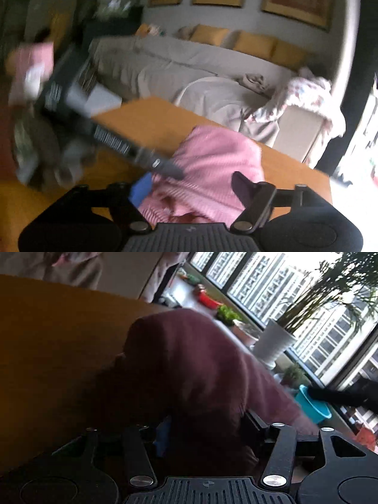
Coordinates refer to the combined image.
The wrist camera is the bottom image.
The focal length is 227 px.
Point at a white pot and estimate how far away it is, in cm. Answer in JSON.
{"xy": [276, 342], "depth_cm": 195.4}
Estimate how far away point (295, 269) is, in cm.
226.9
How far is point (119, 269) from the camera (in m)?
0.744
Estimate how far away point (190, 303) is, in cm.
254.1
